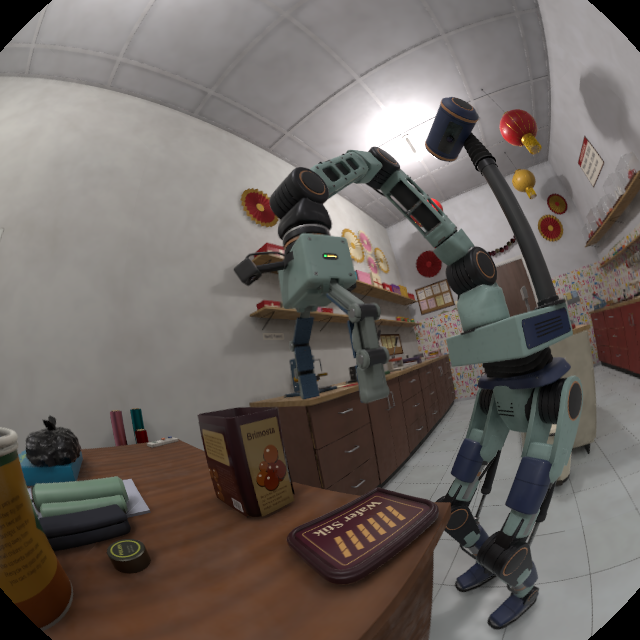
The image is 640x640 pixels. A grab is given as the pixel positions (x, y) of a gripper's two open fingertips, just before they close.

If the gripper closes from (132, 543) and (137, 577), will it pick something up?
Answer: Yes

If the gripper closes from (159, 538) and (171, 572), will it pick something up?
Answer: No

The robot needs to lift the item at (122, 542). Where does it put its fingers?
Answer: [[105, 566], [156, 552]]

